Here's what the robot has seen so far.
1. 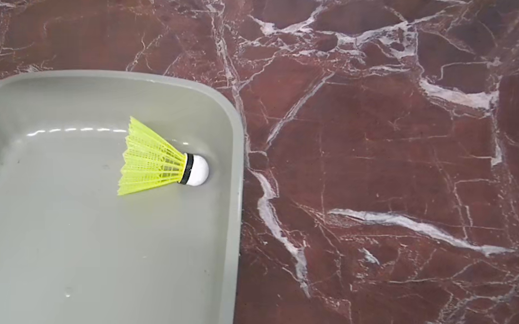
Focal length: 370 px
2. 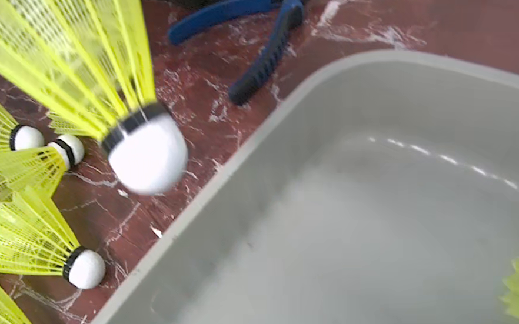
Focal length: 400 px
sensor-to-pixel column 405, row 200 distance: 27.5 cm
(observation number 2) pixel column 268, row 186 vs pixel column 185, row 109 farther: Pixel column 185, row 109
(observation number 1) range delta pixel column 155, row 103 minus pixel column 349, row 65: -11.2 cm
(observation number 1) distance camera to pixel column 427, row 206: 36.4 cm
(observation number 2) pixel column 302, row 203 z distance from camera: 28.2 cm
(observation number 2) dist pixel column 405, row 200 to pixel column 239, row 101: 14.7 cm
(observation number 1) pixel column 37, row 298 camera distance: 26.2 cm
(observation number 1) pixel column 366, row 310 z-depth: 30.5 cm
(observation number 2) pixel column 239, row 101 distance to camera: 34.1 cm
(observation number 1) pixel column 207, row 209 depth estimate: 32.7 cm
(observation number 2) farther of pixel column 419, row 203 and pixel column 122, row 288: Pixel column 419, row 203
